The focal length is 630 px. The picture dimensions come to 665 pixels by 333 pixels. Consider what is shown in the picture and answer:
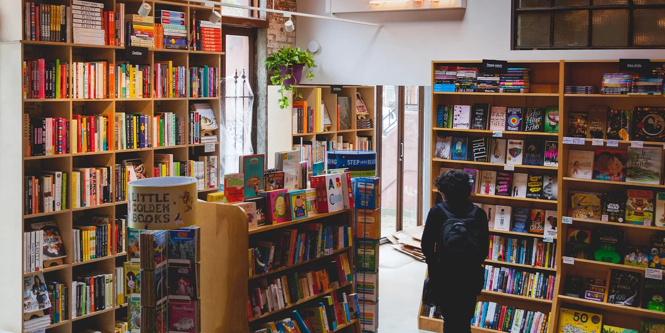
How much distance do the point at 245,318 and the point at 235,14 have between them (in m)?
3.98

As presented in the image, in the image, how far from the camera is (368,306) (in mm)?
4791

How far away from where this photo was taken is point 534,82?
5772 mm

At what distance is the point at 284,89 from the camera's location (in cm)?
683

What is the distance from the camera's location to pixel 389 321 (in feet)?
20.7

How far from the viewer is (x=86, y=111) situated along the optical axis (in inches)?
205

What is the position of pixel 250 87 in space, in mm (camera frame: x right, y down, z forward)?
(-910, -871, 6998)

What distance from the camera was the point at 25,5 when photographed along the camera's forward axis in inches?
176

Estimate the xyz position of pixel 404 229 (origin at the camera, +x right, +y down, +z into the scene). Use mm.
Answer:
(1127, 993, 9953)

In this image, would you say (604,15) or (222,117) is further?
(222,117)

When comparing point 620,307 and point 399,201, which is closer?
point 620,307

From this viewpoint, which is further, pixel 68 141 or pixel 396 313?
pixel 396 313

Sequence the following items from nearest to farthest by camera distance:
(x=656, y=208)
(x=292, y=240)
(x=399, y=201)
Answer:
(x=292, y=240) < (x=656, y=208) < (x=399, y=201)

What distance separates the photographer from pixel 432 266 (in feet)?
15.3

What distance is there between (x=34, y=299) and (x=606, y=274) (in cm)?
465

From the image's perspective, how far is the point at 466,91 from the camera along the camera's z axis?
5727 mm

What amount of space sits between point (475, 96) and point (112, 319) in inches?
149

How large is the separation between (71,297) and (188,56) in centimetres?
229

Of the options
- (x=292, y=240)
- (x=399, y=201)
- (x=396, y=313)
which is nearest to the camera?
(x=292, y=240)

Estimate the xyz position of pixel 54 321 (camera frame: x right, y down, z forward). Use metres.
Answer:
(-2.11, 1.17, 4.77)

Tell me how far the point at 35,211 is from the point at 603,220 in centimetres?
451

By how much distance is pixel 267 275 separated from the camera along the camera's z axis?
4.09 meters

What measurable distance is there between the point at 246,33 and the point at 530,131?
320 centimetres
